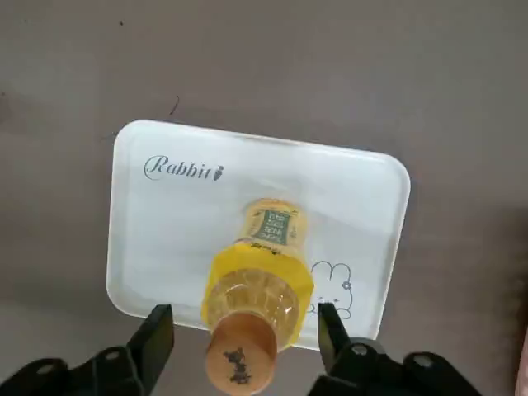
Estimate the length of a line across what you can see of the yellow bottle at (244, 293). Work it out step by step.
Physical size ≈ 5.5 cm
Edge pixels: (208, 283), (304, 311)
Apparent size = √((304 − 208)² + (311 − 283)²) = 100 px
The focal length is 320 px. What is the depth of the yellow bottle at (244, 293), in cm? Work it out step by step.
Depth = focal length × physical size / apparent size = 320 × 5.5 / 100 = 17.6 cm
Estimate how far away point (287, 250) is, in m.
0.197
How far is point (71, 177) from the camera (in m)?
0.356
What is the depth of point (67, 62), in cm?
33.6
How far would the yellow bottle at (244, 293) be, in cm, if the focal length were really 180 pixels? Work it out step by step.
Depth = focal length × physical size / apparent size = 180 × 5.5 / 100 = 9.9 cm
